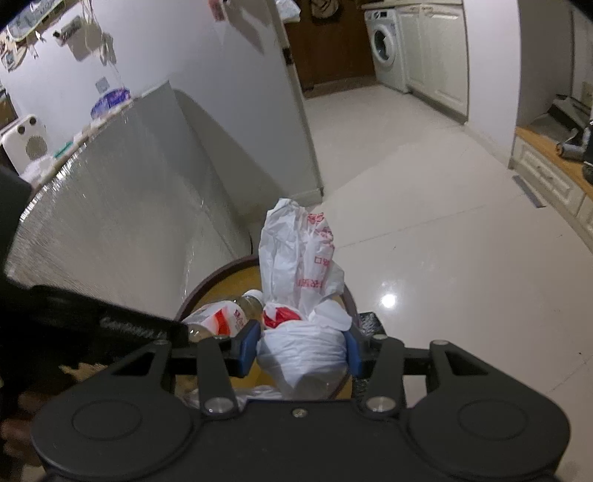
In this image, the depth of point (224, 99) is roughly 87.4 centimeters.
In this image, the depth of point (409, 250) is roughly 98.0 centimeters.
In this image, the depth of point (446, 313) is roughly 78.5 centimeters.
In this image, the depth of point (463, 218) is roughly 101.1 centimeters.
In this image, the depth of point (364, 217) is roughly 114.3 centimeters.
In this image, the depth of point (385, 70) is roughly 215.7 centimeters.
